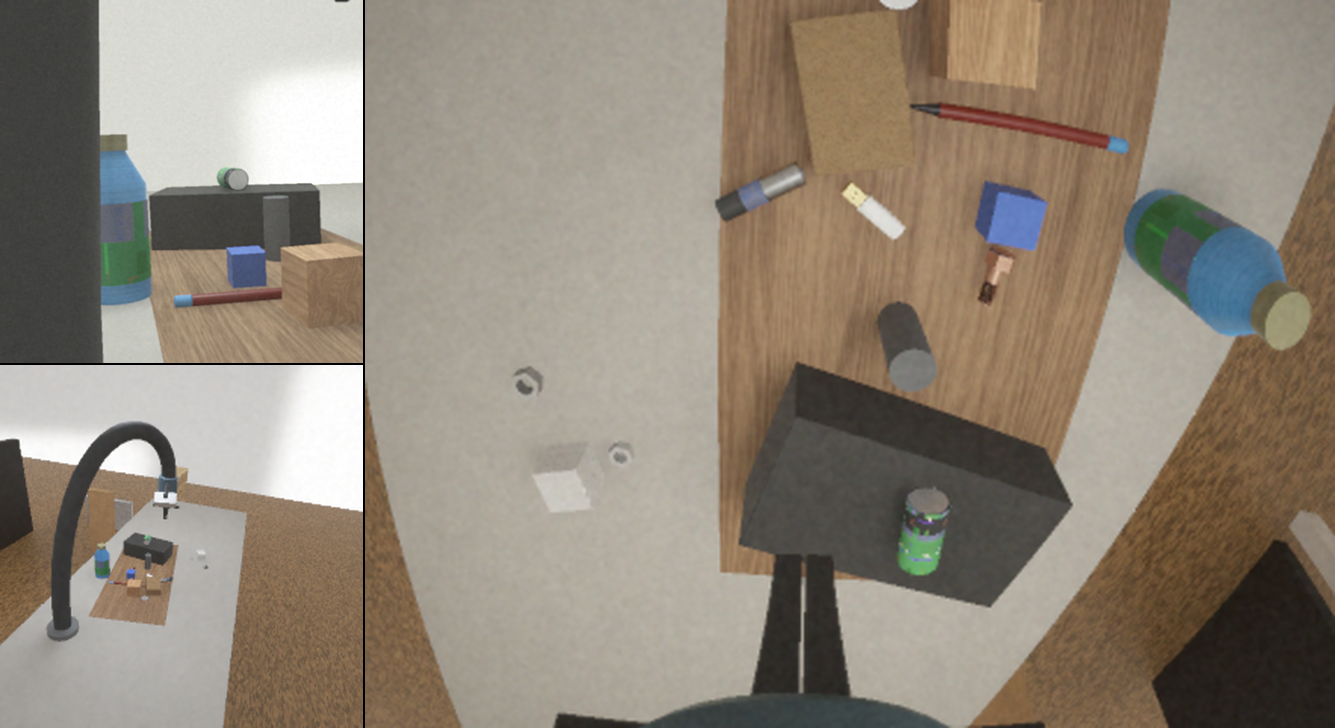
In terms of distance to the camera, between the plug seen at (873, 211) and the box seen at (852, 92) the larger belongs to the plug.
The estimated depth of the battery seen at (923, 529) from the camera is 13.8 inches.
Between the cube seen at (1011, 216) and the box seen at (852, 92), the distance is 4.2 inches.
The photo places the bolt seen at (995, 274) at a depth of 14.2 inches.
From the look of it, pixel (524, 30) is 11.2 inches from the camera.
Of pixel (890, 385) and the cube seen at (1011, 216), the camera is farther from pixel (890, 385).
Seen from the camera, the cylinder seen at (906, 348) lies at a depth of 12.8 inches.
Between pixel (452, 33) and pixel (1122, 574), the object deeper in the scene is pixel (1122, 574).
